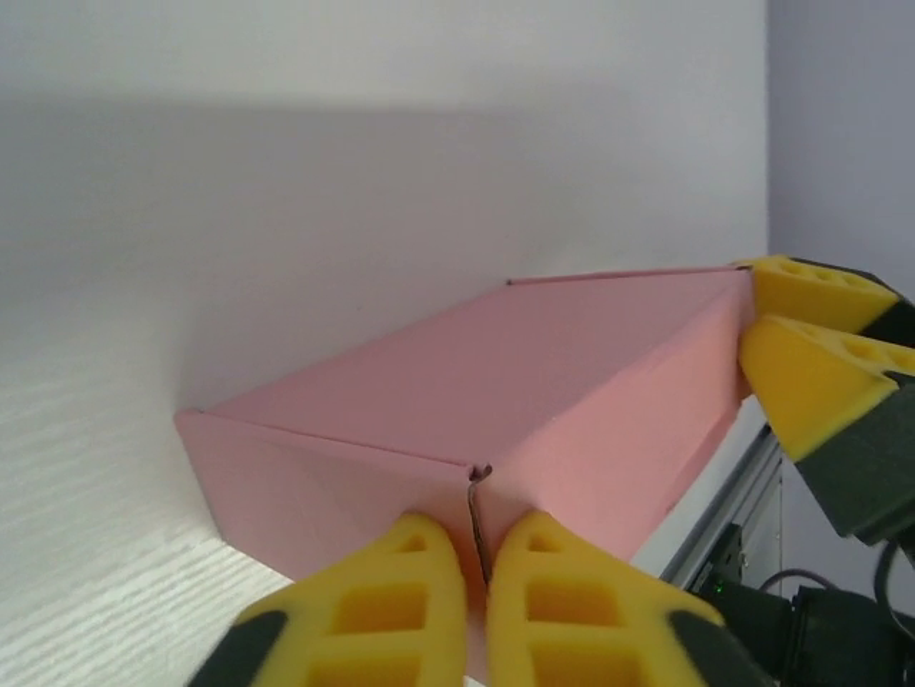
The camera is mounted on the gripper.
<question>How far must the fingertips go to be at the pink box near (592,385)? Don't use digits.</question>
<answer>thirty-eight millimetres</answer>
